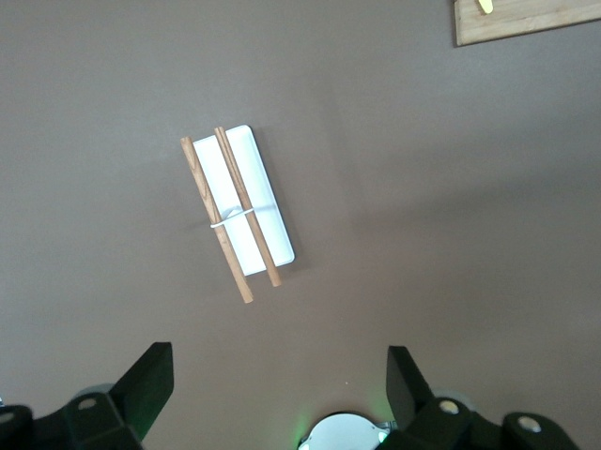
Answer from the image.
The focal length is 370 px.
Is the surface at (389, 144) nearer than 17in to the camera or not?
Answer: no
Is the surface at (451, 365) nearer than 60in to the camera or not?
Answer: yes
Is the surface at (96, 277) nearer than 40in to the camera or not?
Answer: yes
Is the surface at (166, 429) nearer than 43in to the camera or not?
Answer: yes
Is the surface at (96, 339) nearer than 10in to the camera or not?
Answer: no
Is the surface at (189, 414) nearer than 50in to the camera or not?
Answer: yes
